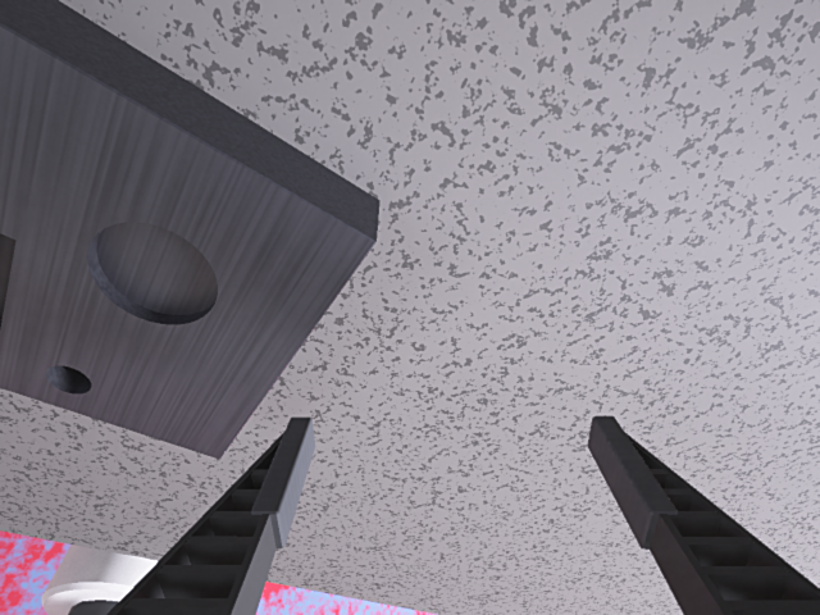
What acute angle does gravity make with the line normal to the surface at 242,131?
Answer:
90°
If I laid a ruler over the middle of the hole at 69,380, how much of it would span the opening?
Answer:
1.4 centimetres
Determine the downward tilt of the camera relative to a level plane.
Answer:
53°
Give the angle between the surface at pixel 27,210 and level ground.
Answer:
0°
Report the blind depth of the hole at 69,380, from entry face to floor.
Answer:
0.7 centimetres
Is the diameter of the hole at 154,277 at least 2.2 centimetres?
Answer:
Yes
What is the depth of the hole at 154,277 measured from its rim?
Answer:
0.5 centimetres
